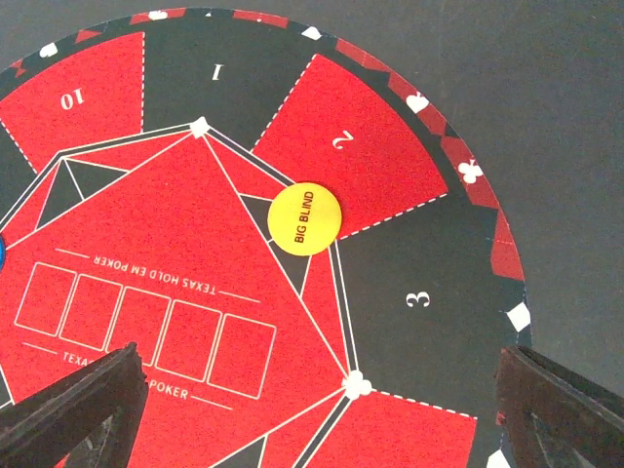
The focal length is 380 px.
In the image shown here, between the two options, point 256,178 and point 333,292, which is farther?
point 256,178

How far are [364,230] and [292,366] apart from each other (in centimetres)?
9.6

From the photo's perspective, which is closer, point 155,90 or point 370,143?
point 370,143

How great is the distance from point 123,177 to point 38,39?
0.512 ft

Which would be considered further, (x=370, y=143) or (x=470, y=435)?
(x=370, y=143)

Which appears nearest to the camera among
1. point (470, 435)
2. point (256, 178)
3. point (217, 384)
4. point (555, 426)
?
point (555, 426)

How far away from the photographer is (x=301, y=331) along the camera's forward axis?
0.786 feet

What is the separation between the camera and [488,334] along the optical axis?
0.736 ft

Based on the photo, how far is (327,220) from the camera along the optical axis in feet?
0.812

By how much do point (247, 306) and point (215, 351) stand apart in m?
0.035

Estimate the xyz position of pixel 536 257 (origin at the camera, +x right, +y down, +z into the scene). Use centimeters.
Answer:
(14.0, 1.4, 23.1)

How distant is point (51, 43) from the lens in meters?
0.313

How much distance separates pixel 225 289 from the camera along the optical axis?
25.1 cm

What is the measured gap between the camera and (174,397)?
0.794ft

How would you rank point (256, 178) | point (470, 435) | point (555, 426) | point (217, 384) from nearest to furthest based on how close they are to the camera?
point (555, 426)
point (470, 435)
point (217, 384)
point (256, 178)

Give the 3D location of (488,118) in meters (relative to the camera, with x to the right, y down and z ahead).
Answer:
(0.120, -0.078, 0.252)

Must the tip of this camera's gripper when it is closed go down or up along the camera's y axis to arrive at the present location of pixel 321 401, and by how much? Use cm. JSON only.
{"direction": "down", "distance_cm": 6.7}

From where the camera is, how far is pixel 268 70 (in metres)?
0.278

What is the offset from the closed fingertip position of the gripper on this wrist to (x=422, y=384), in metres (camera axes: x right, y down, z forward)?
(0.065, 0.055, 0.129)

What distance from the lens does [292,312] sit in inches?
9.54

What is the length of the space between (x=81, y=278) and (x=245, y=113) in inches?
6.47

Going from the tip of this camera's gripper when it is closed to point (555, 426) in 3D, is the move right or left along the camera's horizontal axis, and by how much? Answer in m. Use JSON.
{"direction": "right", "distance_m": 0.045}

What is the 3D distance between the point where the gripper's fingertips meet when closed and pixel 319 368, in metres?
0.147

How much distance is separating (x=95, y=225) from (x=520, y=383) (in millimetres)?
279

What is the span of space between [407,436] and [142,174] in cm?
24.6

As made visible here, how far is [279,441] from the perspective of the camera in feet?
0.751

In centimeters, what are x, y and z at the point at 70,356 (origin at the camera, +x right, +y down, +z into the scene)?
(-16.1, 8.2, 25.6)
